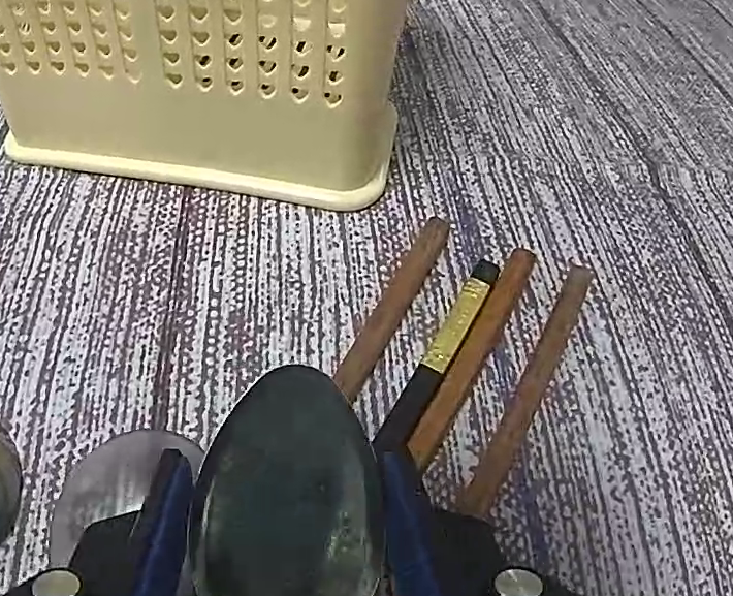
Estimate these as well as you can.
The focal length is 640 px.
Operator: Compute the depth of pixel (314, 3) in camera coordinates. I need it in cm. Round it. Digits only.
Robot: 14
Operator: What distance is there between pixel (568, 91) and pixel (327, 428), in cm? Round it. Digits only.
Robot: 19
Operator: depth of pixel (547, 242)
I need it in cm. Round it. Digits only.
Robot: 19
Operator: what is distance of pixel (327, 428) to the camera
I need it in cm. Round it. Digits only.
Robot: 12
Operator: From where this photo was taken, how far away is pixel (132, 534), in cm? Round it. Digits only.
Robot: 9
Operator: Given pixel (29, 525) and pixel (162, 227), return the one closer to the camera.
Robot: pixel (29, 525)
